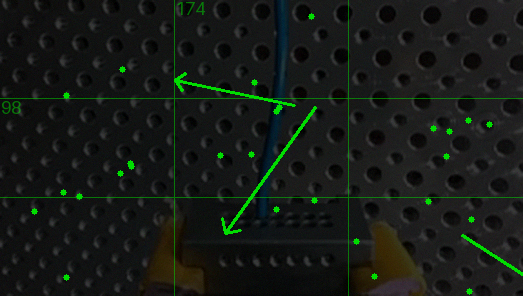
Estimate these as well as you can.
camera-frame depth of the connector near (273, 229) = 5 inches.
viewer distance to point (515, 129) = 10 inches.
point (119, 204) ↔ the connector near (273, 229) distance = 9 inches.
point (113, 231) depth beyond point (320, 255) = 8 inches.
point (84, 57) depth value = 12 inches.
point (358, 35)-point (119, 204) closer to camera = Point (358, 35).
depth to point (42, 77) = 12 inches.
